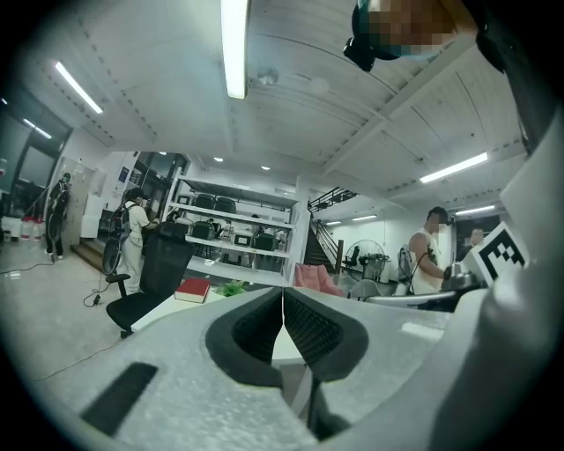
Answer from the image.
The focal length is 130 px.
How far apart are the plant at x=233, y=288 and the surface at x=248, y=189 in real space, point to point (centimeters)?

148

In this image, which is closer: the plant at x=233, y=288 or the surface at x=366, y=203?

plant at x=233, y=288

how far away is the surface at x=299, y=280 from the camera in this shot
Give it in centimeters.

198

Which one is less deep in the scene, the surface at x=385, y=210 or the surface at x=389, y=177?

surface at x=389, y=177

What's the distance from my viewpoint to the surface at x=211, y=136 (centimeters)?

214

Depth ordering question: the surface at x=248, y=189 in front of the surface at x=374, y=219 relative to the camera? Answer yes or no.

Yes.

